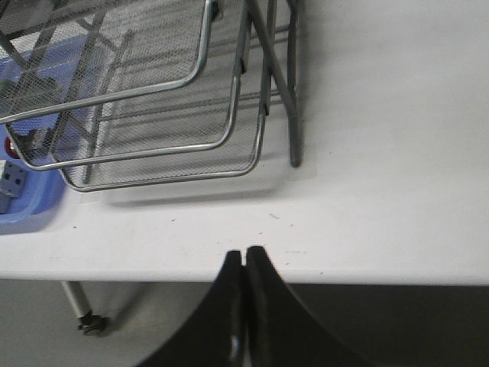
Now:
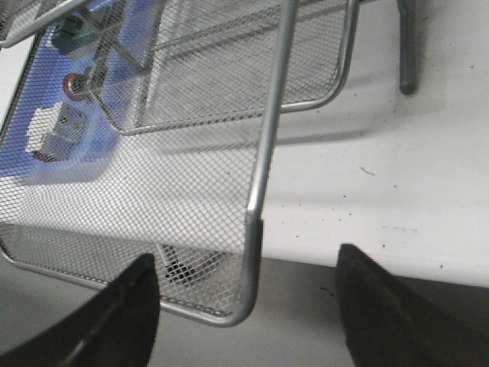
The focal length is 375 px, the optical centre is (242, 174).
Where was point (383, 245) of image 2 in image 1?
[287, 264]
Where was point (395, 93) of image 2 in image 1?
[287, 166]
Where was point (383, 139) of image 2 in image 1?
[283, 195]
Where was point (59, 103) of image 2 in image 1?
[3, 161]
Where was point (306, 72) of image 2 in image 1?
[229, 148]
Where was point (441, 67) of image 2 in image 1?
[313, 151]
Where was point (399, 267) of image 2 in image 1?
[296, 276]
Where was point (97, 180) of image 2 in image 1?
[43, 230]
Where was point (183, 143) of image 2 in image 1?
[130, 198]
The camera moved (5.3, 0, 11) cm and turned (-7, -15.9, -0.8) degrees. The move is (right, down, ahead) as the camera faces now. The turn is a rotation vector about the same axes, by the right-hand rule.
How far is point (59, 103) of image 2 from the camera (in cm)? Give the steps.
Match in image 1: (3, 161)
Lens distortion: small
Without the rotation = (3, 161) rotated by (7, 15.9, 0.8) degrees = (129, 117)
Shift in x = 129 − 59 = 70 px
Pixels from centre = 129 − 242 = -113 px
Depth = (focal length × move right − pixels from centre × move ahead) ÷ shift = (375 × 5.3 − (-113) × 11) ÷ 70 = (1987.5 − (-1243)) ÷ 70 = 3230.5 ÷ 70 = 46.1 cm
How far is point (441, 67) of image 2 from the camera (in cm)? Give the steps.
Match in image 1: (313, 151)
Lens distortion: small
Without the rotation = (313, 151) rotated by (7, 15.9, 0.8) degrees = (433, 101)
Shift in y = 101 − 67 = 34 px
Pixels from centre = 101 − 174 = -73 px
Depth = (focal length × move down − pixels from centre × move ahead) ÷ shift = (375 × 0 − (-73) × 11) ÷ 34 = (0 − (-803)) ÷ 34 = 803 ÷ 34 = 23.6 cm
